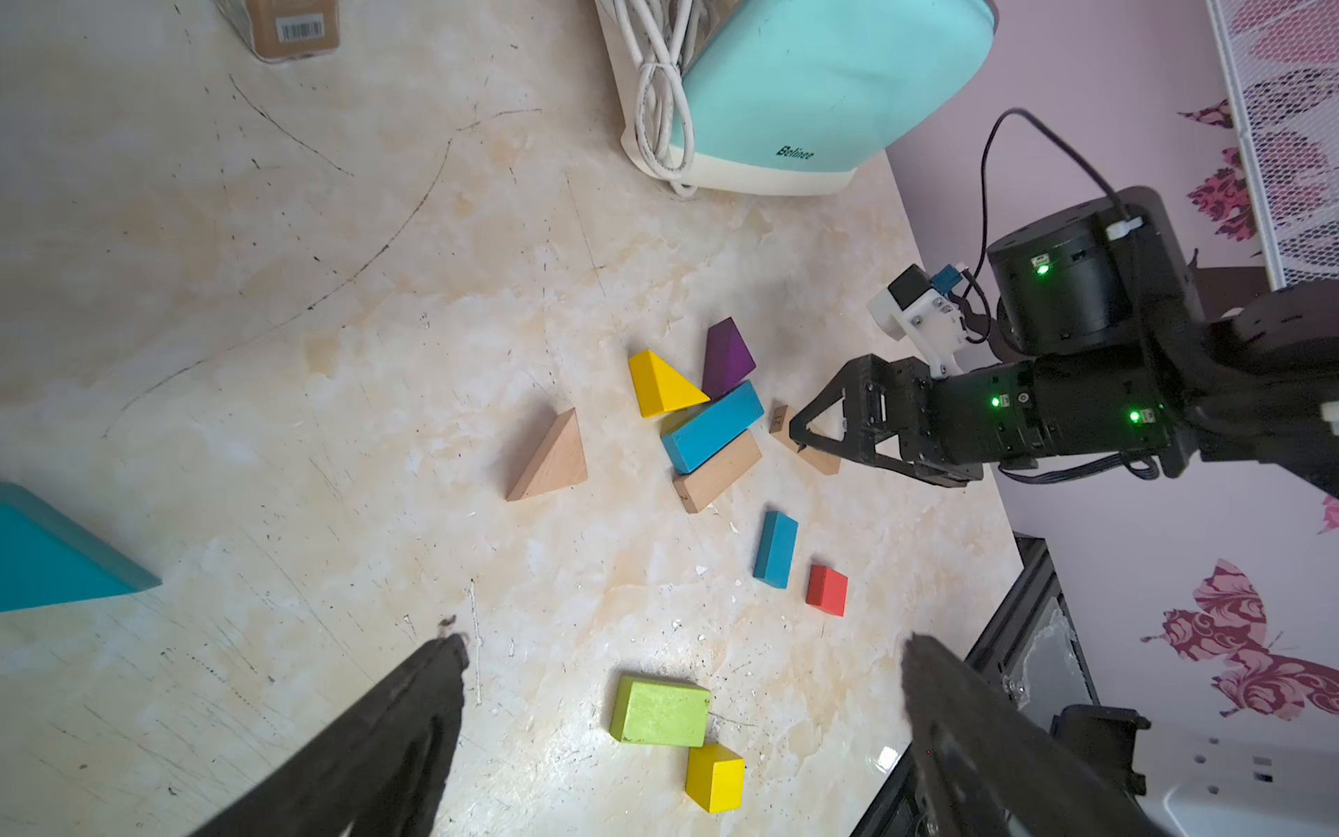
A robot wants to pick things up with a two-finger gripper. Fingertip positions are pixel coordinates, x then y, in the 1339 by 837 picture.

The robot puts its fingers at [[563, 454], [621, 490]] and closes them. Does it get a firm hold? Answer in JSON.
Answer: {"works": false, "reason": "finger_hits_object"}

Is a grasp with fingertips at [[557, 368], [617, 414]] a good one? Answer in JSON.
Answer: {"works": false, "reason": "misses"}

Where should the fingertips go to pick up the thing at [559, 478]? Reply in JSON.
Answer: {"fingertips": [[518, 444], [584, 490]]}

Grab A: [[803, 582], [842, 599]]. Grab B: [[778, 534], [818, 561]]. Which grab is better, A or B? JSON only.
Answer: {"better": "A", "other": "finger_hits_object"}

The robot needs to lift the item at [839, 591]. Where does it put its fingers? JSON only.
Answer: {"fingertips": [[810, 616], [832, 564]]}

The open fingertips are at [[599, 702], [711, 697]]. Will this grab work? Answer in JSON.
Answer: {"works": true}

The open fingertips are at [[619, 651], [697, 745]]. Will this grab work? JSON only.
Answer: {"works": false, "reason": "blocked"}

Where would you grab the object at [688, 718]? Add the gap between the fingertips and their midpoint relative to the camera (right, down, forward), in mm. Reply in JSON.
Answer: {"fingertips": [[649, 760], [667, 660]], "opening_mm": 52, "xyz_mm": [-9, 180, 292]}

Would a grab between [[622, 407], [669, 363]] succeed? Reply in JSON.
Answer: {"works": true}

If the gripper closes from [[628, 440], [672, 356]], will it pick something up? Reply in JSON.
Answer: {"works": true}

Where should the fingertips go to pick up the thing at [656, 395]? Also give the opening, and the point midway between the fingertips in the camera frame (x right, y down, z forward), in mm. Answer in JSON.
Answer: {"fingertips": [[614, 352], [692, 429]], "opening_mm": 78, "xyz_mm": [-13, -6, 330]}

